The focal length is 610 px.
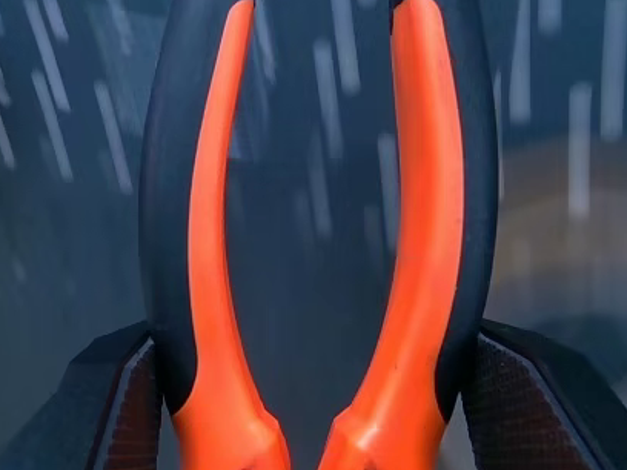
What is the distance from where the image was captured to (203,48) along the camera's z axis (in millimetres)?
87

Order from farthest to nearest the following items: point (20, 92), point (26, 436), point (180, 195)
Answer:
1. point (20, 92)
2. point (180, 195)
3. point (26, 436)

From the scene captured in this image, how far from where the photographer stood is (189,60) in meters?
0.09

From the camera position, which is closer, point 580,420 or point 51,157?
point 580,420

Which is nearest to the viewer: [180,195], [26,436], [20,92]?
[26,436]

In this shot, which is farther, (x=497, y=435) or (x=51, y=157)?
(x=51, y=157)

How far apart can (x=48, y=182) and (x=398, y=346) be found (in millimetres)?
131

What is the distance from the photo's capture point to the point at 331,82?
15.2 cm

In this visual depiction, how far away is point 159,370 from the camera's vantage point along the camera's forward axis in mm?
85

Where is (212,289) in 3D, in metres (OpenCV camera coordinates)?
(-0.014, 0.008, 0.084)

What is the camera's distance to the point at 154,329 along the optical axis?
0.276ft

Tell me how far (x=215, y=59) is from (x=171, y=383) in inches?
1.83

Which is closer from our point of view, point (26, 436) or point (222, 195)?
point (26, 436)

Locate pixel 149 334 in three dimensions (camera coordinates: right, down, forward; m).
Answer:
(-0.024, 0.014, 0.086)

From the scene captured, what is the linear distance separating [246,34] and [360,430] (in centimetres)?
5.9

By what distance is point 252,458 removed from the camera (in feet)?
0.26

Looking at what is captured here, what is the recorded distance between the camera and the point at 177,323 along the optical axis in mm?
82

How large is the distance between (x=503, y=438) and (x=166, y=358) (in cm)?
4.7

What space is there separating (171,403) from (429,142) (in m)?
0.05

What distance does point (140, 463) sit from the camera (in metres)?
0.07

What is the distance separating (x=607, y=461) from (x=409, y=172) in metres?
0.05

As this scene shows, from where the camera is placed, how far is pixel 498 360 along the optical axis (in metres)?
0.09

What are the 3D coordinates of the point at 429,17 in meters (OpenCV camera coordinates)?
(0.016, -0.031, 0.091)
